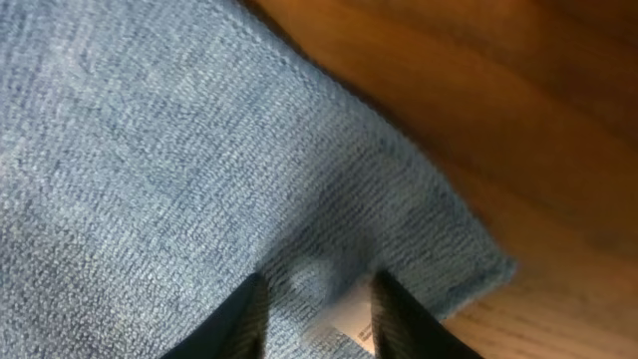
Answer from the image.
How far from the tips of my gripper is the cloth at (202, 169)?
approximately 0.049 meters
